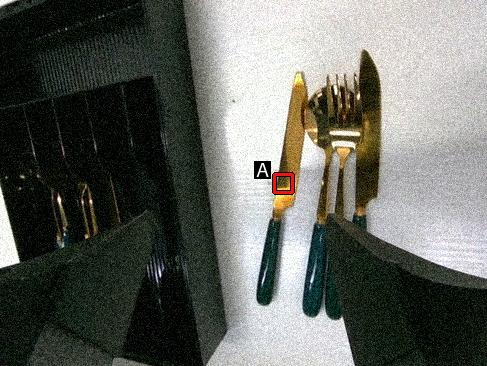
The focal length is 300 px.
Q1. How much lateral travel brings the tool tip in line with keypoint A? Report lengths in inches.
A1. 1.3 right

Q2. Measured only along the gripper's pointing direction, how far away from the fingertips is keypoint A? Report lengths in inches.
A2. 2.9

